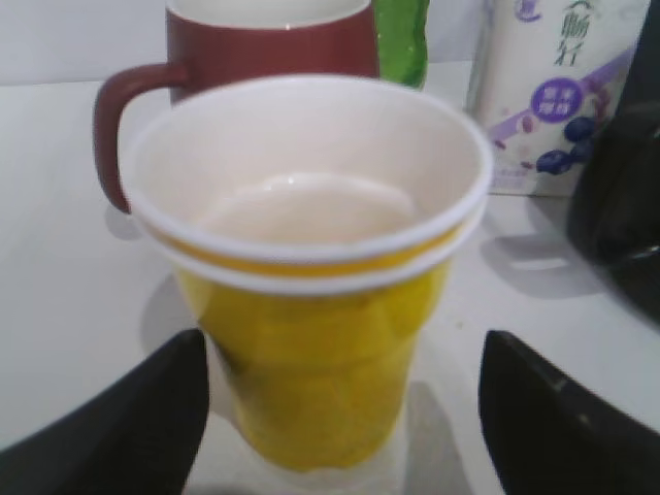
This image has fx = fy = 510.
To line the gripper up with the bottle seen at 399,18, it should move thirty-two millimetres right and eighty-one millimetres up.
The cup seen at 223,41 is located one hundred fourteen millimetres from the end effector's fingertips.
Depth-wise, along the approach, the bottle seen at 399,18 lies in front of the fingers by one hundred seventy-nine millimetres.
